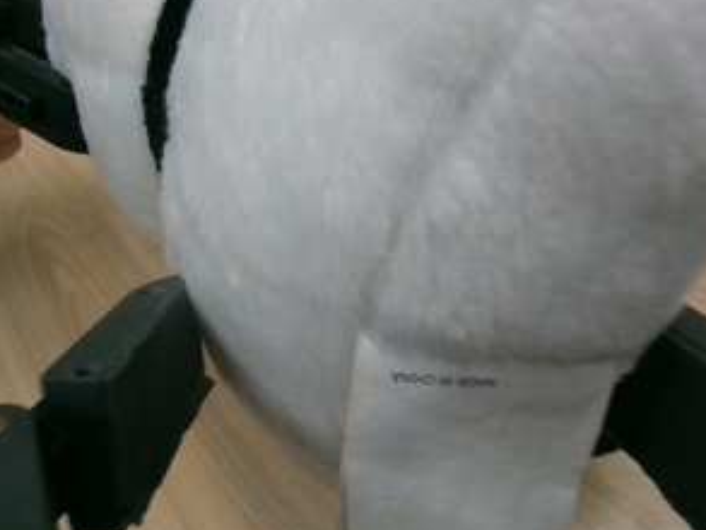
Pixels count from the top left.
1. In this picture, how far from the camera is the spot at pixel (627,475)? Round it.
Estimated at 7 in.
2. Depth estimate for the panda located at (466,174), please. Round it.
2 in, roughly.
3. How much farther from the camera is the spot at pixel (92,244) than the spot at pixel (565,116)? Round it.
Depth difference is 11 in.
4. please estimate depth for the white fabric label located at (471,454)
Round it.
Around 3 in.
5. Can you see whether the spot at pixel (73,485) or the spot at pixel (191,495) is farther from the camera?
The spot at pixel (191,495) is the farther one.
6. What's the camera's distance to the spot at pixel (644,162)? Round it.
2 in from the camera.
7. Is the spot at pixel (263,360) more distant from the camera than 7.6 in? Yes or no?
no
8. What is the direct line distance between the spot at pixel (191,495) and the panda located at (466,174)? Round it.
8 in
